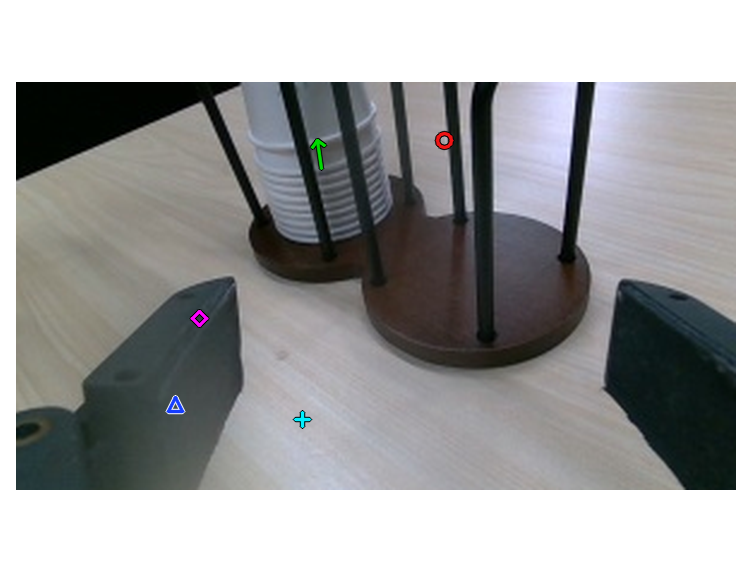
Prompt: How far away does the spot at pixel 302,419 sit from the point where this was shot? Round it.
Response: 21 cm.

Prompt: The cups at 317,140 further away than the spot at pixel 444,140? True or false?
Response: False.

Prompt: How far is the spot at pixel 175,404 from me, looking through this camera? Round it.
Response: 7 cm.

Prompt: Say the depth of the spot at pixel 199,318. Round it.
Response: 9 cm.

